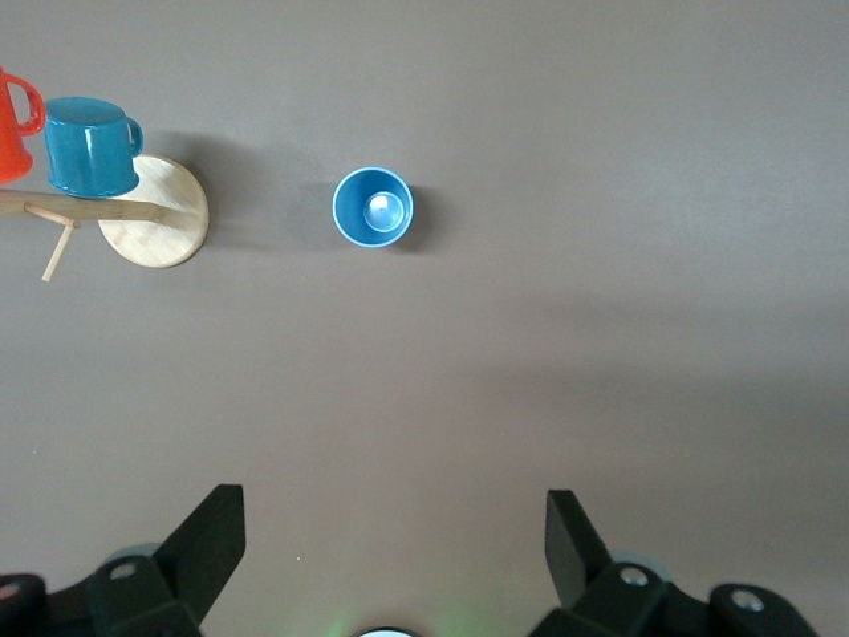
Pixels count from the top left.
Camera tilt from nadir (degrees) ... 10 deg
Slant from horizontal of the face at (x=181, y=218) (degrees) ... 3 deg
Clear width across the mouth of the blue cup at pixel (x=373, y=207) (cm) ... 7.1 centimeters
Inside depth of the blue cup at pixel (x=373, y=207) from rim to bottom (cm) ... 8.4 centimeters
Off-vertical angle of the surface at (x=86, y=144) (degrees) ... 49 deg
